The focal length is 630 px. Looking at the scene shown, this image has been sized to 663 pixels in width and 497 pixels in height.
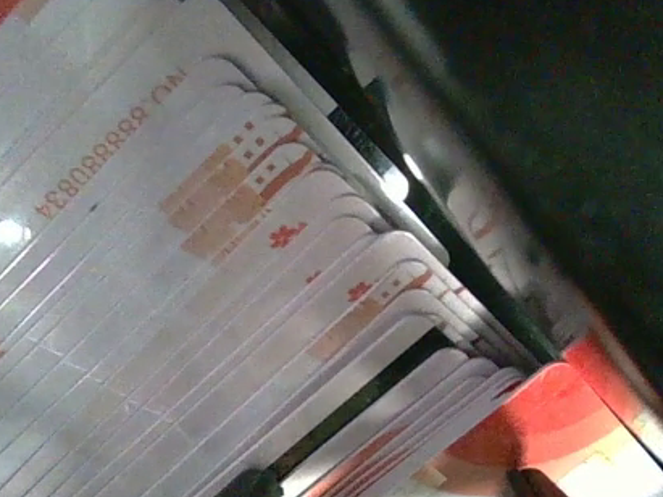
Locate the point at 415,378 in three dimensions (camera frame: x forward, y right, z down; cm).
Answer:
(8.8, 1.2, 1.8)

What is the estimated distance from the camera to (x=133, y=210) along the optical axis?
85 mm

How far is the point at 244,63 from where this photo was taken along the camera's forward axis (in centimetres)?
8.1

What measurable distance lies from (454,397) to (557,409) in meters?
0.02

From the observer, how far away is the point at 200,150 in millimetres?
82

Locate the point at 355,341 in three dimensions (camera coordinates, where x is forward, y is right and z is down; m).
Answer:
(0.086, 0.003, 0.013)

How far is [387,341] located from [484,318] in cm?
1.5

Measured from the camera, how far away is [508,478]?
3.32 inches

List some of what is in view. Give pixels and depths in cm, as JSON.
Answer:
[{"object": "credit cards", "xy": [112, 291], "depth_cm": 8.8}]

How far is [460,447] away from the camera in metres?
0.09

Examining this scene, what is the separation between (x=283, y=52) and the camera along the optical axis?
0.08 metres

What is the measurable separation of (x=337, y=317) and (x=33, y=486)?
0.05m

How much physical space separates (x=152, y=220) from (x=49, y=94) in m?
0.02

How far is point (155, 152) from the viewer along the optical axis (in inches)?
3.25

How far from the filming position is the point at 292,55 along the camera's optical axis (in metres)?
0.08
